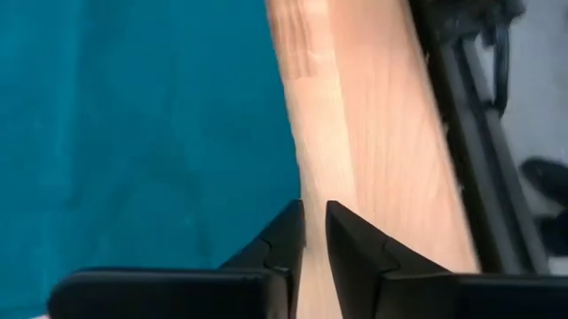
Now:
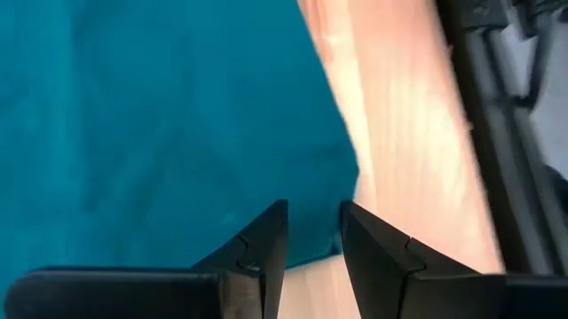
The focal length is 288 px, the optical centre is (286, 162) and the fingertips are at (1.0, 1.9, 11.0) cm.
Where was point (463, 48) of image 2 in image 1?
[438, 59]
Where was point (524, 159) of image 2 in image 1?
[494, 157]
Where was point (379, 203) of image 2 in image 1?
[359, 202]
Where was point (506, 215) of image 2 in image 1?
[478, 209]
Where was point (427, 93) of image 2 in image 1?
[404, 99]
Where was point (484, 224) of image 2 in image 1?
[457, 217]
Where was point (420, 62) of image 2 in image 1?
[397, 74]
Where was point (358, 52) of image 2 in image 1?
[339, 67]
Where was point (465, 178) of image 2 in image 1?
[439, 174]
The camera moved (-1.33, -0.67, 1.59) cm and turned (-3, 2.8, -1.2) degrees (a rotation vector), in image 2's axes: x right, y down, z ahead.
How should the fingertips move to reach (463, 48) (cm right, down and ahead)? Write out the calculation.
Match in image 1: (438, 59)
Lens distortion: small
With the camera's turn undone = (438, 59) rotated by (3, -2.8, 1.2) degrees = (425, 48)
Disparity in x = 425 - 463 = -38 px
Pixels from centre = 425 - 286 = 139 px
Depth = (focal length * move right - pixels from centre * move ahead) / disparity = (288 * (-1.33) - 139 * 1.59) / (-38) = (-383.04 - 221.01) / (-38) = -604.05 / (-38) = 15.9 cm
Right of the camera: about 9.9 cm
Down from the camera: about -6.4 cm
From the fingertips = (right, down, depth) - fingertips = (9.9, -6.4, 15.9) - (1.0, 1.9, 11.0) = (8.9, -8.3, 4.9) cm
Between the fingers? no
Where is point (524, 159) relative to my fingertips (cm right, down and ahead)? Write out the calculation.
Match in image 1: (494, 157)
Lens distortion: small
With the camera's turn undone = (494, 157) rotated by (3, -2.8, 1.2) degrees = (474, 146)
Disparity in x = 474 - 524 = -50 px
Pixels from centre = 474 - 286 = 188 px
Depth = (focal length * move right - pixels from centre * move ahead) / disparity = (288 * (-1.33) - 188 * 1.59) / (-50) = (-383.04 - 298.92) / (-50) = -681.96 / (-50) = 13.6 cm
Right of the camera: about 11.4 cm
Down from the camera: about -0.2 cm
From the fingertips = (right, down, depth) - fingertips = (11.4, -0.2, 13.6) - (1.0, 1.9, 11.0) = (10.4, -2.1, 2.6) cm
Between the fingers? no
